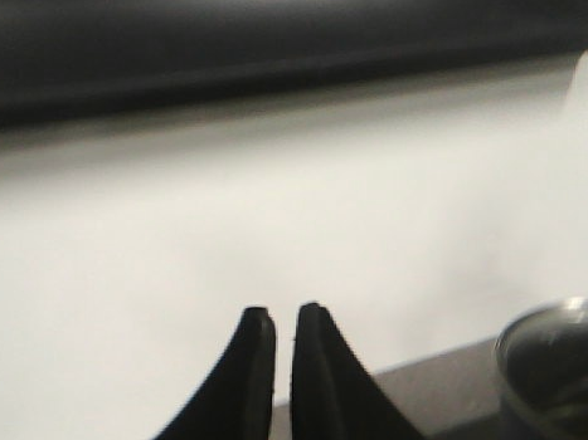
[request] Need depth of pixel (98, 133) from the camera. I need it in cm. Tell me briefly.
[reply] About 44.8cm from the camera.
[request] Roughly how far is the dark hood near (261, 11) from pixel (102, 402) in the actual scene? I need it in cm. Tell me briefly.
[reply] approx 33.5cm
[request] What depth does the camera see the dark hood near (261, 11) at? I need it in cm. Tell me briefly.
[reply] Roughly 42.4cm from the viewpoint.
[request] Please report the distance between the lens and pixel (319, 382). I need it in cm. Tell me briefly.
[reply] Around 8.6cm.
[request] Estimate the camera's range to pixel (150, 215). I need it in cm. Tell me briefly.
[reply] It's roughly 48.1cm from the lens.
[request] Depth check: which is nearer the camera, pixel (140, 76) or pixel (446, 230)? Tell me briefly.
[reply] That would be pixel (140, 76).
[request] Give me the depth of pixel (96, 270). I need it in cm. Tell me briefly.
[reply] It's about 47.8cm away.
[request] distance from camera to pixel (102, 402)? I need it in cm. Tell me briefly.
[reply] I'd say 51.7cm.
